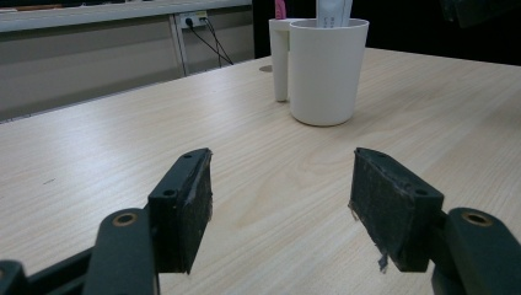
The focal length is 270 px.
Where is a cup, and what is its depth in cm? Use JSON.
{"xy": [326, 49], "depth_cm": 23.6}
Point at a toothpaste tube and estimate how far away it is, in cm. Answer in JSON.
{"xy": [328, 17], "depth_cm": 26.1}
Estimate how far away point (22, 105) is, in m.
1.16
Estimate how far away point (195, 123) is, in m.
0.31
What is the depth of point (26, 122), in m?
0.35
